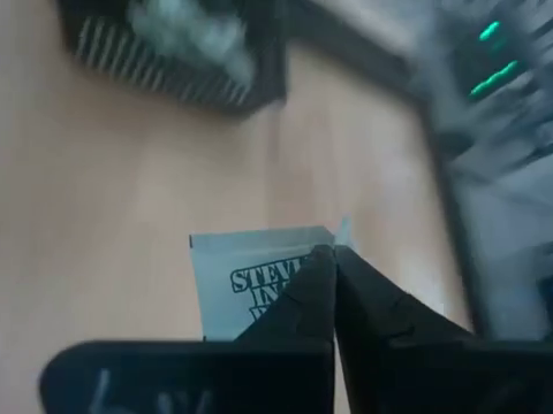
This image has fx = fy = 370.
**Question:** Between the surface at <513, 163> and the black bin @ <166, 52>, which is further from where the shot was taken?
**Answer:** the surface at <513, 163>

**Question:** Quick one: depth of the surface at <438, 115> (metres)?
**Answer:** Close to 0.489 m.

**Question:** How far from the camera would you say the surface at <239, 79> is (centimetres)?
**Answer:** I'd estimate 26.8 cm.

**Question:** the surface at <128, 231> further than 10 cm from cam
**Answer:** Yes.

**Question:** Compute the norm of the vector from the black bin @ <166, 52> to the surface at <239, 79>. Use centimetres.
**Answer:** It's about 5.2 cm.

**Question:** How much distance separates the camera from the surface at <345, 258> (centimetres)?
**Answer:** About 9.6 cm.

